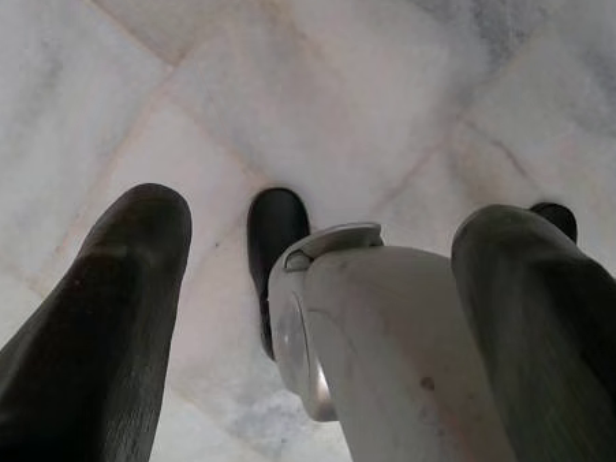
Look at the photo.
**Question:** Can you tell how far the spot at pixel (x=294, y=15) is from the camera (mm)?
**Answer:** 607 mm

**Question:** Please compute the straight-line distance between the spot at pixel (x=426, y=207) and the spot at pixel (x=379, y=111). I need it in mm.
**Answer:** 123 mm

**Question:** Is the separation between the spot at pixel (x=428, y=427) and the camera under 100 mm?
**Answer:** no

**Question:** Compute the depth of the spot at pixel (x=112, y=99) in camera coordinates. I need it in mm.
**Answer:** 598 mm

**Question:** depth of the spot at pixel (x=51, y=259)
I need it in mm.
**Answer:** 613 mm

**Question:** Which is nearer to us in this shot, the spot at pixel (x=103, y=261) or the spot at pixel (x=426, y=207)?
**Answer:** the spot at pixel (x=103, y=261)

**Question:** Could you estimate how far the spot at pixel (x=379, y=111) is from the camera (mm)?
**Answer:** 629 mm

